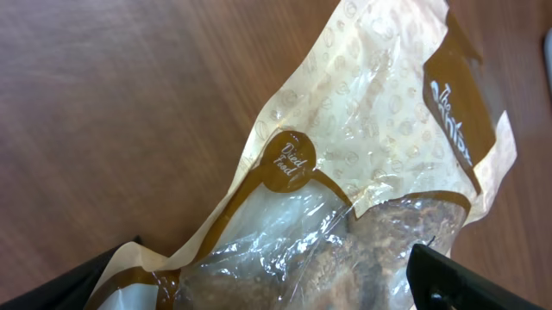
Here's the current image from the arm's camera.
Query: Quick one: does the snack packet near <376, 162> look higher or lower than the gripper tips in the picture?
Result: In the picture, the snack packet near <376, 162> appears higher than the gripper tips.
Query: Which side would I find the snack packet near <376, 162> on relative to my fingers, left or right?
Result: For the snack packet near <376, 162>, it's right.
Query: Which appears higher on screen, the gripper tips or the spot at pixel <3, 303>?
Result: The gripper tips are higher in the picture.
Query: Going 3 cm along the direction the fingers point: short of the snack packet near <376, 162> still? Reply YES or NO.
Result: YES.
